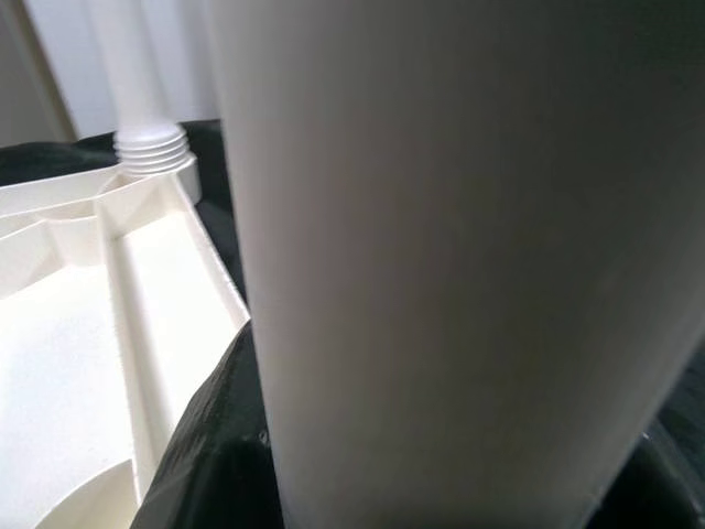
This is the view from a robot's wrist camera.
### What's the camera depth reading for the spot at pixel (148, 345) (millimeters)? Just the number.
228

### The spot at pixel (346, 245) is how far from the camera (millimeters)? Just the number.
49

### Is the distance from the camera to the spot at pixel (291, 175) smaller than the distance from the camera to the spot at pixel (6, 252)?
yes

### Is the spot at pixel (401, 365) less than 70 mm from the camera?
yes

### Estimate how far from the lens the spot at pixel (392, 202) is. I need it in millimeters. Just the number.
46

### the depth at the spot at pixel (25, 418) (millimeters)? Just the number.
191

